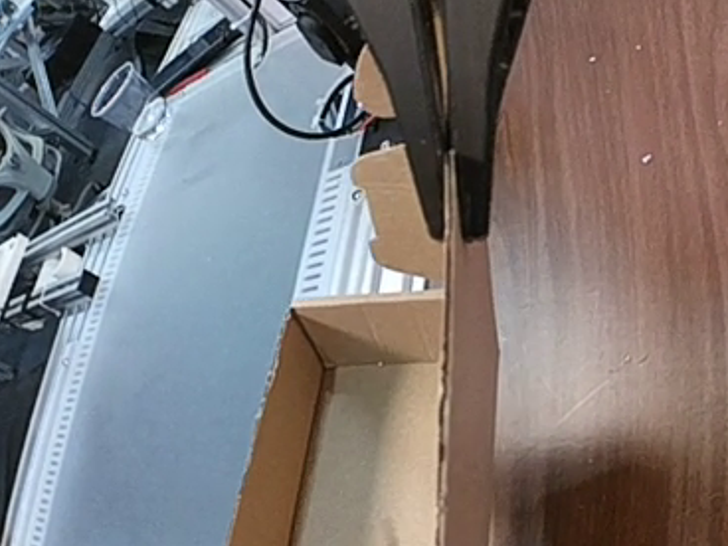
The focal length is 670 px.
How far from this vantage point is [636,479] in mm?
317

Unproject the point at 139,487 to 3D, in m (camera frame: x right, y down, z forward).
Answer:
(-0.207, 0.192, 0.568)

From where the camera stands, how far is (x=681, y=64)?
1.394ft

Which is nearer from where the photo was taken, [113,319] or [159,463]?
[159,463]

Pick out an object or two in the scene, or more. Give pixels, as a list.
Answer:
- tray (349,499)

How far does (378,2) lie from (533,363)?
0.986ft

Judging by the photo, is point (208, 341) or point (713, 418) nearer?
point (713, 418)

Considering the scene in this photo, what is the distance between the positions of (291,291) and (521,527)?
0.286m

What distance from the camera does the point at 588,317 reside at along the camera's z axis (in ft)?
1.250

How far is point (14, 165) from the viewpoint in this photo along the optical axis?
2.440 metres

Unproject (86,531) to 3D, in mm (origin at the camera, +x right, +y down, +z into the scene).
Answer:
(-279, 251, 595)

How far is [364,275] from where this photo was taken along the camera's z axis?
1.671 ft

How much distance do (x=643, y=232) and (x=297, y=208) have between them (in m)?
0.323

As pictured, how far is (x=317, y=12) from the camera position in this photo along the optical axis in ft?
1.573

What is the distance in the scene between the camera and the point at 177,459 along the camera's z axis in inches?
21.75

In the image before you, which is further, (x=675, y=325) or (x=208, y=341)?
(x=208, y=341)

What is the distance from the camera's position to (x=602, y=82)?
464mm

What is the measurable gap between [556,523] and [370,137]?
373 mm
